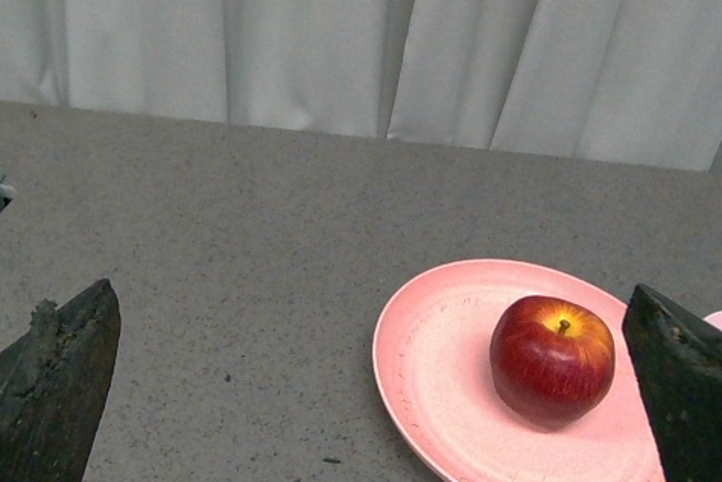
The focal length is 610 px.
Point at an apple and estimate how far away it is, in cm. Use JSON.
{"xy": [552, 348], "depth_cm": 37.8}
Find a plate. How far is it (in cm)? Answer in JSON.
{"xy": [582, 479], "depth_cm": 38.1}
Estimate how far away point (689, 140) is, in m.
0.718
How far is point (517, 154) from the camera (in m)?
0.739
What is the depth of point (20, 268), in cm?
52.3
